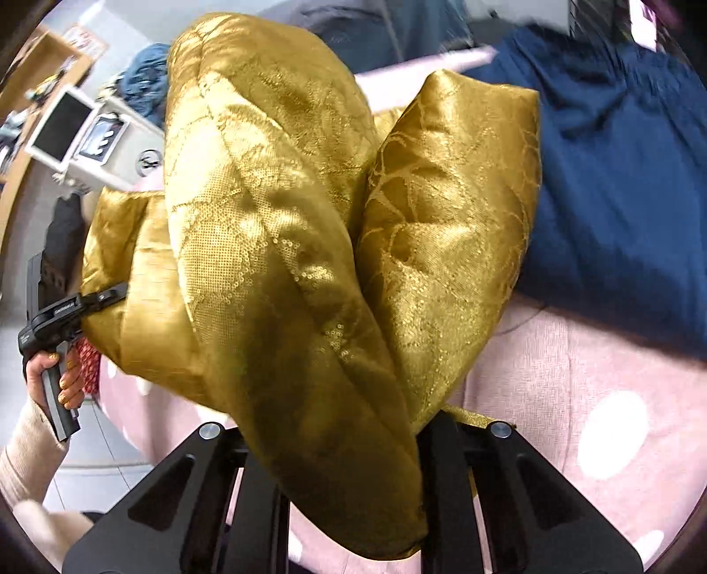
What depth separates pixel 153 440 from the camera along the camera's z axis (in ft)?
1.196

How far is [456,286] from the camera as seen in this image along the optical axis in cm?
7.3

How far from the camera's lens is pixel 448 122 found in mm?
74

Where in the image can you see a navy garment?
(618, 175)

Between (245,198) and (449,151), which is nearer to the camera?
(245,198)

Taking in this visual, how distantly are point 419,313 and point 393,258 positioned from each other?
0.056ft

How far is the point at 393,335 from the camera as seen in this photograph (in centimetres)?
7.3

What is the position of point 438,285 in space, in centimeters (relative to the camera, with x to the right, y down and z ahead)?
(2.3, -0.2, 7.3)

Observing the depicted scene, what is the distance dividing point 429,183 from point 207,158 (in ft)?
0.201

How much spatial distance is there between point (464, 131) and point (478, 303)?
0.185 ft

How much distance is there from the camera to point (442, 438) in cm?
7.2

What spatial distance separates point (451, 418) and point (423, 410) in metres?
0.016

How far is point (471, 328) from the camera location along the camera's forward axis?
0.244 feet

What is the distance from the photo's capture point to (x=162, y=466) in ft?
0.163

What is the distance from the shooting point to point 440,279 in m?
0.073

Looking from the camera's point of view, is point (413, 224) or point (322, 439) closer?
point (322, 439)

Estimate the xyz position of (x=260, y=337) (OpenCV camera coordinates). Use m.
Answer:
(-0.020, 0.010, 0.054)

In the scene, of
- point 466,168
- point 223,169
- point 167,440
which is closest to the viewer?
point 223,169
